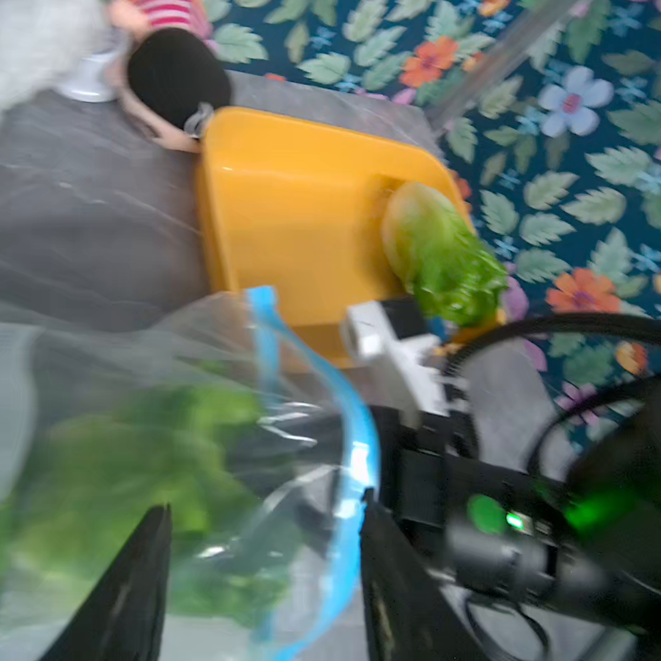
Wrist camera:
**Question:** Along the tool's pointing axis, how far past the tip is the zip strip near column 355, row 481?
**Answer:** The zip strip near column 355, row 481 is 6.2 cm ahead.

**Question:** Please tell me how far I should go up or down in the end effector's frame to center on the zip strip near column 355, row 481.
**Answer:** Move 6.0 cm down.

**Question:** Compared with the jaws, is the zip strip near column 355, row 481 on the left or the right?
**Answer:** Right.

